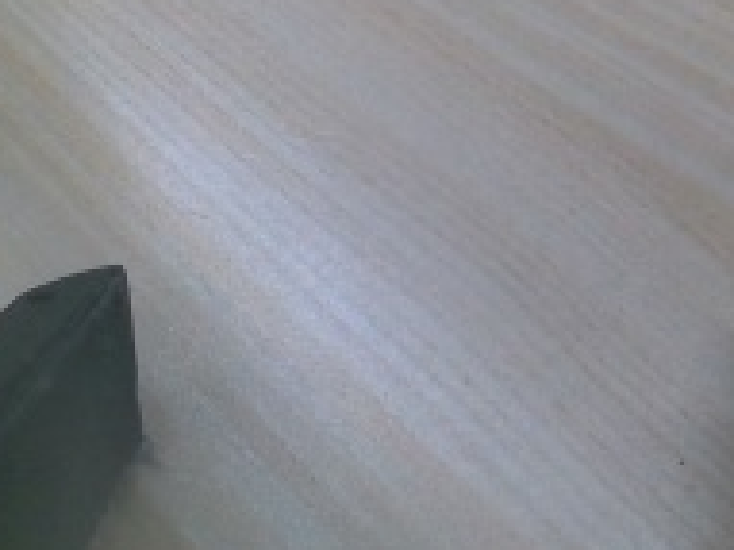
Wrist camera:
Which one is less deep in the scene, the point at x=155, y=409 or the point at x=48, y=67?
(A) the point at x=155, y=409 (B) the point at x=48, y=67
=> (A) the point at x=155, y=409
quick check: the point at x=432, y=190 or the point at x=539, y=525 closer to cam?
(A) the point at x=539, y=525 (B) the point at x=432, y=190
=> (A) the point at x=539, y=525
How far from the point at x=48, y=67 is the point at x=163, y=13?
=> 2.0cm
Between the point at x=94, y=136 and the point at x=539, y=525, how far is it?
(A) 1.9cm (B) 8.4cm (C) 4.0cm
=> (B) 8.4cm
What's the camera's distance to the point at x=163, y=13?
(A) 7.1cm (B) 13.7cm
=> (B) 13.7cm
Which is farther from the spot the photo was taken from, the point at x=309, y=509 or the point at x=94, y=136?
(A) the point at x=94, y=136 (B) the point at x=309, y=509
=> (A) the point at x=94, y=136
